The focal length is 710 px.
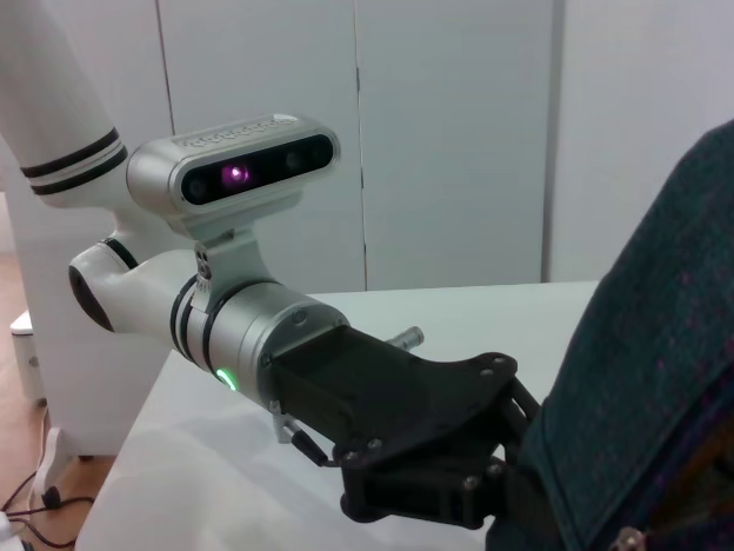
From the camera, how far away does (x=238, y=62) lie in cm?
139.9

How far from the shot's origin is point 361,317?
664 millimetres

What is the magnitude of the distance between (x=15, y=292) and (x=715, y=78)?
10.476 ft

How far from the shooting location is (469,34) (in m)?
1.36

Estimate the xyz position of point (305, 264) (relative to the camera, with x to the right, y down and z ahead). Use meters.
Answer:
(-0.134, -0.024, 1.545)

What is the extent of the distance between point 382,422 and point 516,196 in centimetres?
124.0

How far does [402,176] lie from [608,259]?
0.47m

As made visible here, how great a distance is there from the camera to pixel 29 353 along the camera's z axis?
87.17 inches

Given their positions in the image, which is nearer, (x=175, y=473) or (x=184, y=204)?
(x=184, y=204)

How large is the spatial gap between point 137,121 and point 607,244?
938mm

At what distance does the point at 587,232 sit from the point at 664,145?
32.1 cm

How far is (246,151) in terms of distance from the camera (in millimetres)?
309

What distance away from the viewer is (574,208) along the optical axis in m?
1.30

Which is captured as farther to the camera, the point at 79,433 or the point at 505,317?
the point at 79,433

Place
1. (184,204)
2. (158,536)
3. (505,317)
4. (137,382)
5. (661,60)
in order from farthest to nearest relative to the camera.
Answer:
(137,382), (661,60), (505,317), (158,536), (184,204)

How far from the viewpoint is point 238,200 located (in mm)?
313

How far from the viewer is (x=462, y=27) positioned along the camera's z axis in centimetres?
135.3

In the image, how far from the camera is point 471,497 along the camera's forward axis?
23.4 centimetres

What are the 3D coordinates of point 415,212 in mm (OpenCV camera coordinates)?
(102, -132, 1484)

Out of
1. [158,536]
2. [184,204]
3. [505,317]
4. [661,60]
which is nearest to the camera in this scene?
[184,204]

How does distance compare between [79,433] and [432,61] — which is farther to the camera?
[79,433]

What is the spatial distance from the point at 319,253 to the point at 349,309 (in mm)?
858

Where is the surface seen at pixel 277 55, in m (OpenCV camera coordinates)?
(-0.174, -0.425, 1.389)
